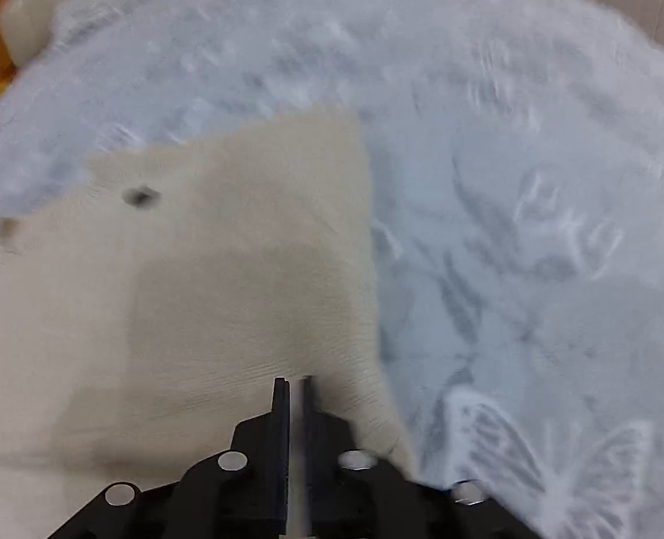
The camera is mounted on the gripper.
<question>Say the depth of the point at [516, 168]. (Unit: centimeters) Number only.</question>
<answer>23.5</answer>
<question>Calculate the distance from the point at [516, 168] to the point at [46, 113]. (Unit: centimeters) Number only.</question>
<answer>83.3</answer>
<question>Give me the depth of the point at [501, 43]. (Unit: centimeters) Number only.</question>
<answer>36.3</answer>
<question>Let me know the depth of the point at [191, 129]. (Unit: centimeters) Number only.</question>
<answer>32.7</answer>
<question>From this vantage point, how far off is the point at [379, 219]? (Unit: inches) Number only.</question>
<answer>8.8</answer>
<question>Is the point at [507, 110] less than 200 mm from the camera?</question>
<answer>no</answer>
